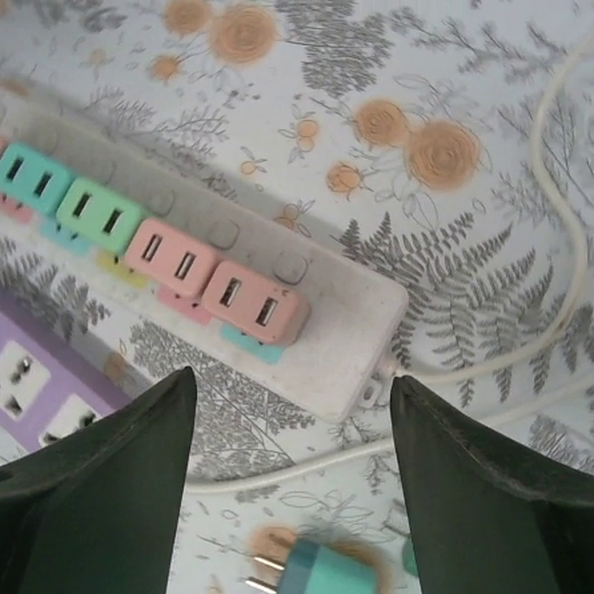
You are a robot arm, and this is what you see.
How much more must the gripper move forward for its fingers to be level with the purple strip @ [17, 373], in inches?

3.2

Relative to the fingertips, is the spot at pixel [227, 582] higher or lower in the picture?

lower

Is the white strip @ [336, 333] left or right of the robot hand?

right

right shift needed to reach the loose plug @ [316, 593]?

yes

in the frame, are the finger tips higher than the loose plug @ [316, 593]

yes

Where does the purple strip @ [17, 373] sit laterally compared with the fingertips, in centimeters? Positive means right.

-15.5

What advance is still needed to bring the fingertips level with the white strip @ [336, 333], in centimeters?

8.2

